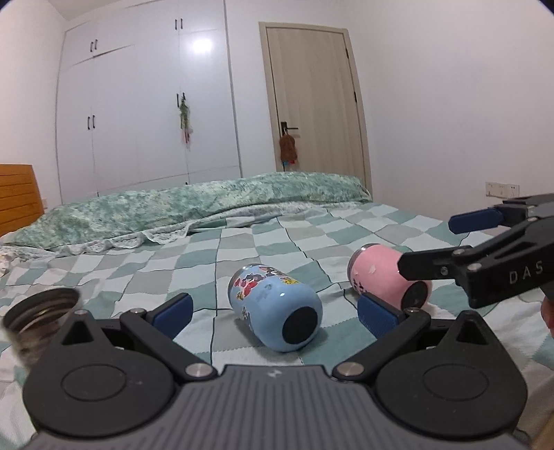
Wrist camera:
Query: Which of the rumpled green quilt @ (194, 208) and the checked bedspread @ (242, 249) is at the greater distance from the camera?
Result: Between the rumpled green quilt @ (194, 208) and the checked bedspread @ (242, 249), the greater distance from the camera belongs to the rumpled green quilt.
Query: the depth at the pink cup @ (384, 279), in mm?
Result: The estimated depth of the pink cup @ (384, 279) from the camera is 282 millimetres.
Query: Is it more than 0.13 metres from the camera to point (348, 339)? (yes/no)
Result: Yes
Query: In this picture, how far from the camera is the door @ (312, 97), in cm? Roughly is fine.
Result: Measured from the camera, the door @ (312, 97) is 207 centimetres away.
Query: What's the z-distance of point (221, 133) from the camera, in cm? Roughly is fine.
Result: In this image, the depth of point (221, 133) is roughly 198 centimetres.
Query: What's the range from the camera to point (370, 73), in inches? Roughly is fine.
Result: Point (370, 73) lies at roughly 77 inches from the camera.
